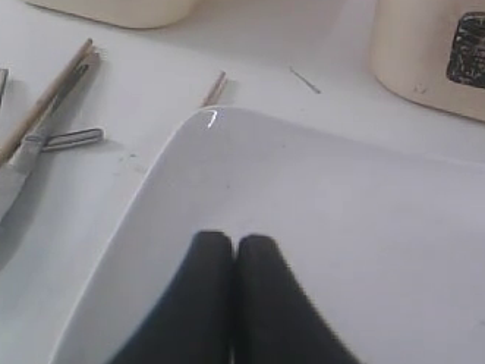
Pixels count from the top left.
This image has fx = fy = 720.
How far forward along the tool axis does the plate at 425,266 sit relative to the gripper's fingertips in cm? The forward offset of the plate at 425,266 from the gripper's fingertips along the approach axis is 20.6 cm.
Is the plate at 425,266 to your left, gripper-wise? No
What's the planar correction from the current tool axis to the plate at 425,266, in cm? Aligning the claw with the plate at 425,266 in gripper coordinates takes 9.8 cm to the right and 13.8 cm down.
